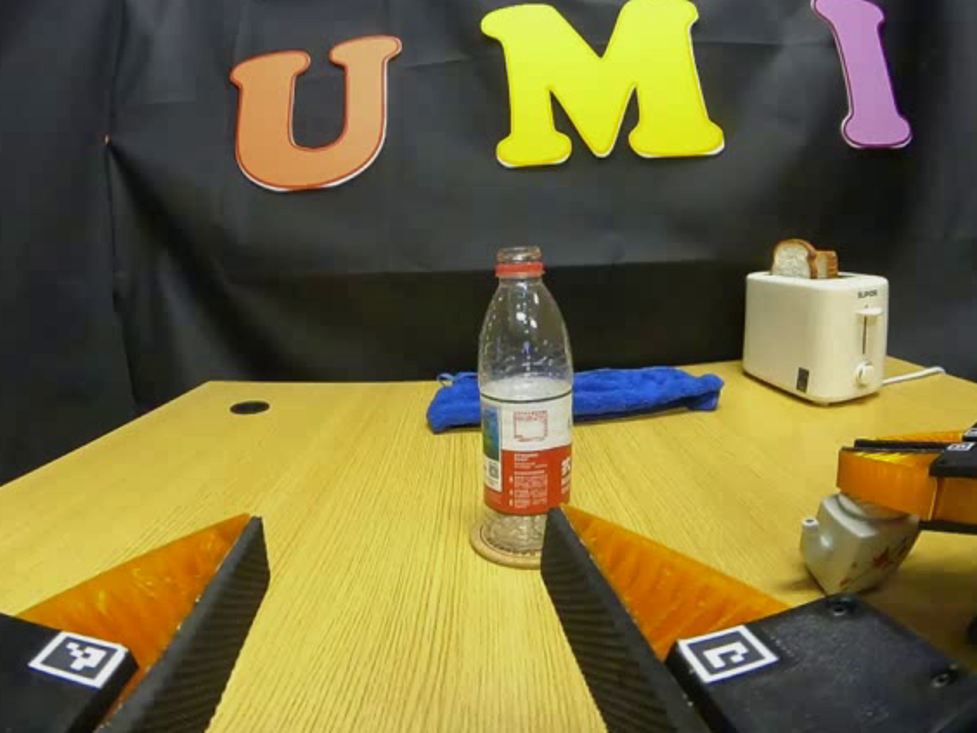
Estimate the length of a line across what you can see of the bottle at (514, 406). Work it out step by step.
Real size ~ 5.2 cm
Edges: (481, 406), (571, 408)
Size in pixels = sqrt((571 - 481)**2 + (408 - 406)**2) = 90 px
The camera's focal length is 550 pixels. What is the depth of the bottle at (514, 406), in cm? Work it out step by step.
Distance = focal length * real size / size in pixels = 550 * 5.2 / 90 = 31.8 cm
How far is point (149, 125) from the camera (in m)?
0.849
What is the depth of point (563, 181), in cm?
72.0
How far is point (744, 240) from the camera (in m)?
0.685
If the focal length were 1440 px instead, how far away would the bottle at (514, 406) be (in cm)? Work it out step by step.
Distance = focal length * real size / size in pixels = 1440 * 5.2 / 90 = 83.2 cm
